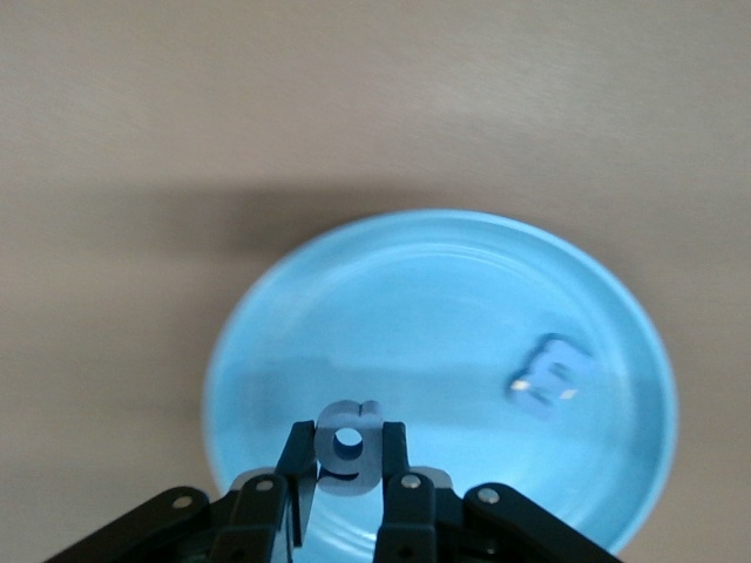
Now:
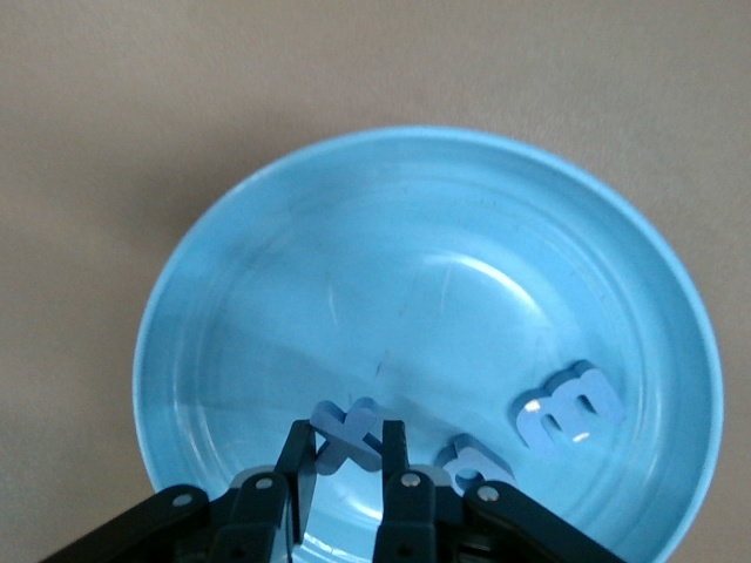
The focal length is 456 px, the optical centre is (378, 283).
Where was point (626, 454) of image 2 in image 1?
[609, 394]
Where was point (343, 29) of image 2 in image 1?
[265, 169]
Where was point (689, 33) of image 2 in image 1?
[518, 68]
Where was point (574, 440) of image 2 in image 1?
[564, 399]
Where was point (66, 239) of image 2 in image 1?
[133, 392]
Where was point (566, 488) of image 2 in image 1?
[576, 436]
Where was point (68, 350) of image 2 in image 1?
[167, 470]
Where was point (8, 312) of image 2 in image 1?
[115, 459]
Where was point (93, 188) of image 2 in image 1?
[137, 349]
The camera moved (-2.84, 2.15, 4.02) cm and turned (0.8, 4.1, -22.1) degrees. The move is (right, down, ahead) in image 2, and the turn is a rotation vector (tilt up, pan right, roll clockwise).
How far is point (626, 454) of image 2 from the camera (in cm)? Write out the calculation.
Match in image 1: (609, 394)
Lens distortion: small
Without the rotation = (609, 394) rotated by (-0.8, -4.1, 22.1) degrees = (513, 468)
Parallax in x = 513 − 626 = -113 px
Pixels from centre = 513 − 378 = 135 px
Depth = (focal length × move right − pixels from centre × move ahead) / parallax = (456 × (-2.84) − 135 × 4.02) / (-113) = (-1295.04 − 542.7) / (-113) = -1837.74 / (-113) = 16.3 cm
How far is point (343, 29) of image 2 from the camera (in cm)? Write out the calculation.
Match in image 1: (265, 169)
Lens distortion: small
Without the rotation = (265, 169) rotated by (-0.8, -4.1, 22.1) degrees = (282, 133)
Parallax in y = 133 − 29 = 104 px
Pixels from centre = 133 − 283 = -150 px
Depth = (focal length × move down − pixels from centre × move ahead) / parallax = (456 × 2.15 − (-150) × 4.02) / 104 = (980.4 − (-603)) / 104 = 1583.4 / 104 = 15.2 cm
